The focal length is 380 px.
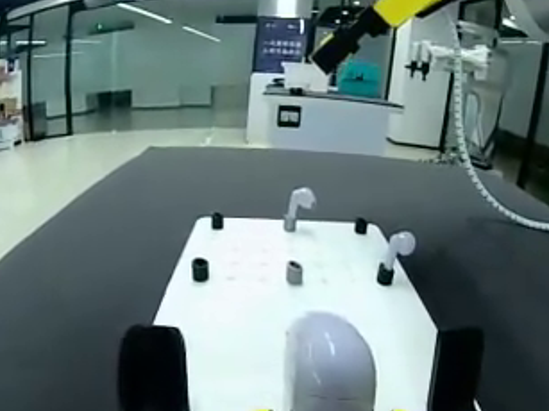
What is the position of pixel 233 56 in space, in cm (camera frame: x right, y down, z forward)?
(-57.3, -189.8, 452.1)

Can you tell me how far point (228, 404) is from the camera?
143 mm

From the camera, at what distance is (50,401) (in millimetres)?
141

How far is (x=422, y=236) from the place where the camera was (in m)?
0.33

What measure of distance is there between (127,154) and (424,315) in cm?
375.1

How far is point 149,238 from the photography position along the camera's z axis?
314mm

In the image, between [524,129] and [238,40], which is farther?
[238,40]

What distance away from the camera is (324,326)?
0.09 m

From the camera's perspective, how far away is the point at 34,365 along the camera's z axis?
0.16m

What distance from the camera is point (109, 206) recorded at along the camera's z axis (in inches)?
15.50

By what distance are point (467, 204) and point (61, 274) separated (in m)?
0.46

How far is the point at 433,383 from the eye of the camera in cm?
12.4

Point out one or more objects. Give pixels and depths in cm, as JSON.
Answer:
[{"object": "lavender-grey earbud case", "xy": [333, 410], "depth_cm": 7.9}]

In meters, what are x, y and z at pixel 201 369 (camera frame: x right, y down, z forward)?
(-0.037, 0.075, 0.164)

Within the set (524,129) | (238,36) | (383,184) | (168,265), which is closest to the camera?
(168,265)

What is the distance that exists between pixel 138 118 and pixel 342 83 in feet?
9.97

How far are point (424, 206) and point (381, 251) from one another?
0.546ft

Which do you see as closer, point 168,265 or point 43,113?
point 168,265
